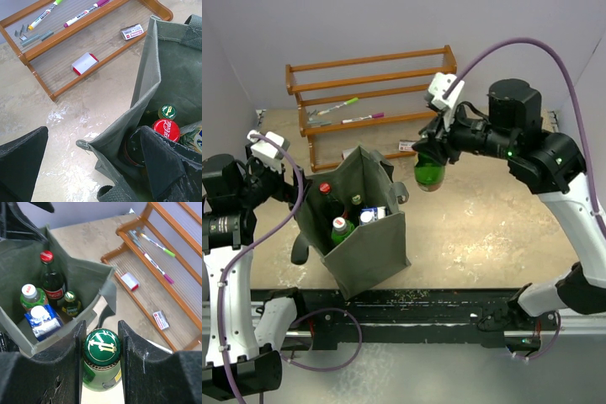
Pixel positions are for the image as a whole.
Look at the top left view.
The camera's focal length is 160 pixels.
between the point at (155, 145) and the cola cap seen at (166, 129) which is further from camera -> the cola cap seen at (166, 129)
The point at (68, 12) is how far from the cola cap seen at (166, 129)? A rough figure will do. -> Estimated: 38 centimetres.
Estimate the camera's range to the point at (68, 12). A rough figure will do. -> Somewhere near 41 centimetres.
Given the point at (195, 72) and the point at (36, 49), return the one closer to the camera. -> Should be the point at (195, 72).
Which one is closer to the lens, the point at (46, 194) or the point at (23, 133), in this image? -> The point at (46, 194) is closer to the camera.
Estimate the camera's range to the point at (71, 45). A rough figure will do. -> 57 centimetres.
